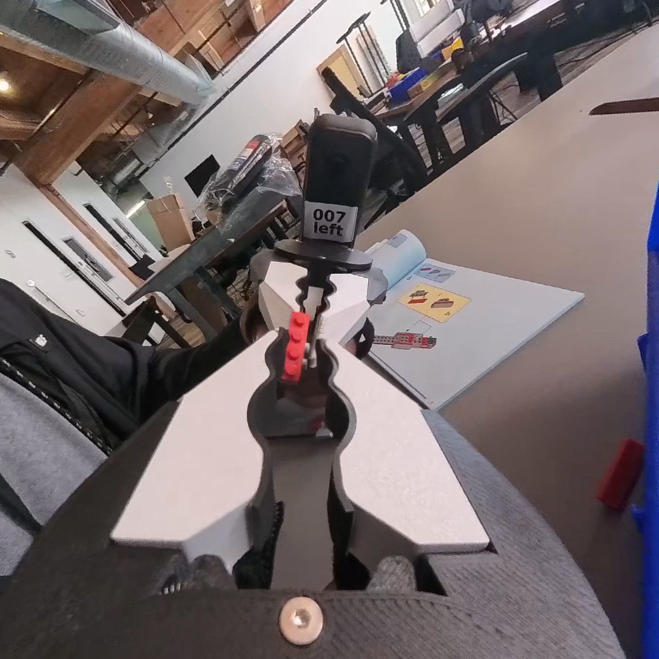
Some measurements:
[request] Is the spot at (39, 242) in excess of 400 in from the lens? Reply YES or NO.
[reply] NO
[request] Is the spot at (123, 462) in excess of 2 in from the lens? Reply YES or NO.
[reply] YES
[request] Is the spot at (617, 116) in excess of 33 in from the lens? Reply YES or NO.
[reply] NO
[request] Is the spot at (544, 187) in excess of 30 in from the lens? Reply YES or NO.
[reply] NO
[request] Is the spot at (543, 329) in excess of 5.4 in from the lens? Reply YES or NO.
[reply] YES
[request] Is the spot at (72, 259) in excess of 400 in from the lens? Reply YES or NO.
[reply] NO
